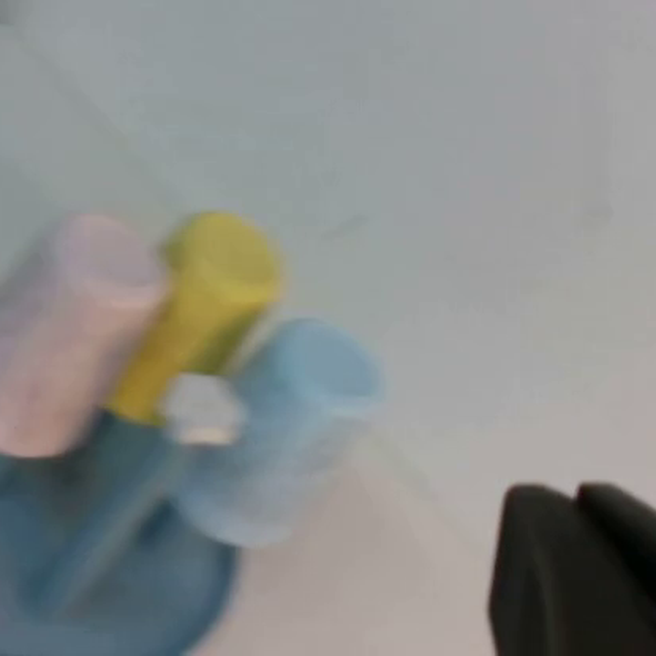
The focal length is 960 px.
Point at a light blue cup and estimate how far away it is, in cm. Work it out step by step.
Location: (309, 388)
Opposite edges: (213, 537), (342, 332)
Size in pixels = sqrt((342 - 213)^2 + (537 - 332)^2) = 242 px
Actual size: about 11.3 cm
Distance from the camera = focal length * actual size / size in pixels = 960 * 11.3 / 242 = 44.8 cm
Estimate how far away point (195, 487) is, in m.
0.439
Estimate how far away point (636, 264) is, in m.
0.516
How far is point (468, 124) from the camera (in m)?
0.551
